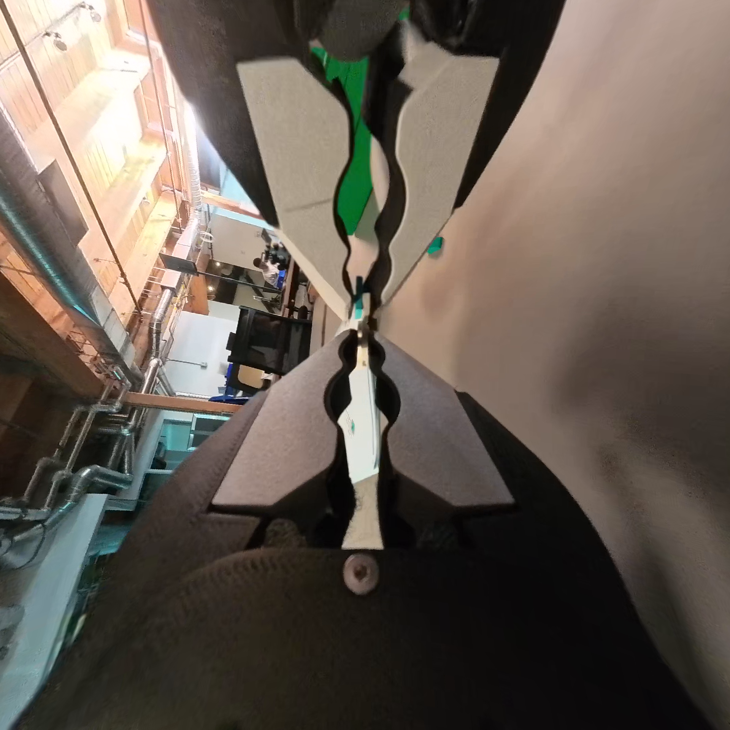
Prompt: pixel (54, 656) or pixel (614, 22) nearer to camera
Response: Pixel (614, 22)

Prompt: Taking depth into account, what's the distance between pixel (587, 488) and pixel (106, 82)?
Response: Approx. 20.4 feet

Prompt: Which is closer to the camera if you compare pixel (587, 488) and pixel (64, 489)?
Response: Pixel (587, 488)

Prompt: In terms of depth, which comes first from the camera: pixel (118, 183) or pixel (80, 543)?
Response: Pixel (80, 543)

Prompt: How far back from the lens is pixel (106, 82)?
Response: Approx. 12.8 feet

